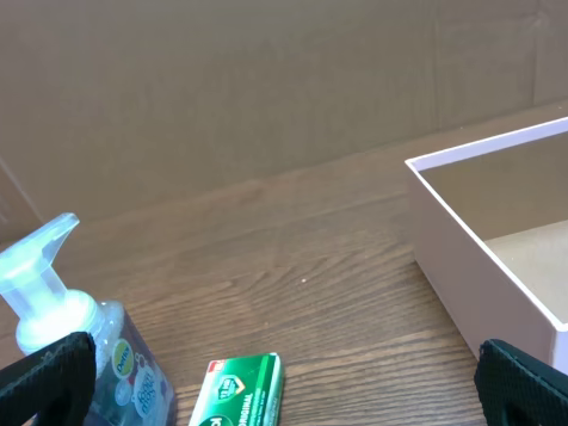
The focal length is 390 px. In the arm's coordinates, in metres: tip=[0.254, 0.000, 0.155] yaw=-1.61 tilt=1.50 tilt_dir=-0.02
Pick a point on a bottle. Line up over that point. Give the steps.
Bottle: at (124, 370)
Going straight down, the gripper lands: below the image
Offset right in the image ≈ -0.125 m
Offset up in the image ≈ 0.087 m
Image right, in the arm's axes = (cos(yaw), sin(yaw)) = (cos(-1.61), sin(-1.61)) = (-0.039, -0.999)
Image up, in the arm's axes = (-sin(yaw), cos(yaw)) = (0.999, -0.039)
Move = offset right * image right + offset up * image up = -0.125 * (-0.039, -0.999) + 0.087 * (0.999, -0.039) = (0.092, 0.121) m
Target = tip + move = (0.254, 0.000) + (0.092, 0.121) = (0.346, 0.121) m
Length of the move = sqrt(0.092^2 + 0.121^2) = 0.152 m
Already lined up (within 0.02 m)? 0.152 >= 0.02, so no
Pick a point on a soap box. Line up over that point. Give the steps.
Soap box: at (242, 391)
Going straight down, the gripper lands: below the image
Offset right in the image ≈ -0.067 m
Offset up in the image ≈ 0.097 m
Image right, in the arm's axes = (cos(yaw), sin(yaw)) = (cos(-1.61), sin(-1.61)) = (-0.039, -0.999)
Image up, in the arm's axes = (-sin(yaw), cos(yaw)) = (0.999, -0.039)
Move = offset right * image right + offset up * image up = -0.067 * (-0.039, -0.999) + 0.097 * (0.999, -0.039) = (0.100, 0.063) m
Target = tip + move = (0.254, 0.000) + (0.100, 0.063) = (0.354, 0.063) m
Length of the move = sqrt(0.100^2 + 0.063^2) = 0.118 m
Already lined up (within 0.02 m)? 0.118 >= 0.02, so no
